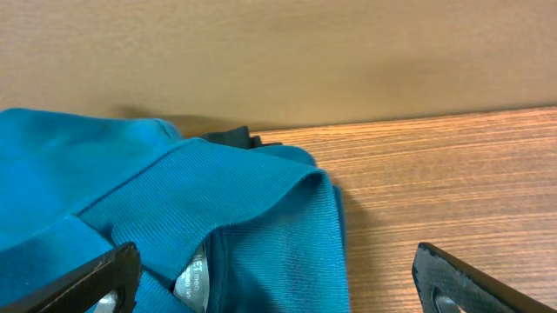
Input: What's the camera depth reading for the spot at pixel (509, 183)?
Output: 0.229 m
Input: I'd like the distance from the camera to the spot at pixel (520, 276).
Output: 0.195 m
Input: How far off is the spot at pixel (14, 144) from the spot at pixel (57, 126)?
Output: 0.027 m
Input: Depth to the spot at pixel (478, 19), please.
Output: 0.182 m
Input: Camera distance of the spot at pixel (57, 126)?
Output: 0.202 m
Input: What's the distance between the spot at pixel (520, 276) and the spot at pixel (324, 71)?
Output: 0.203 m
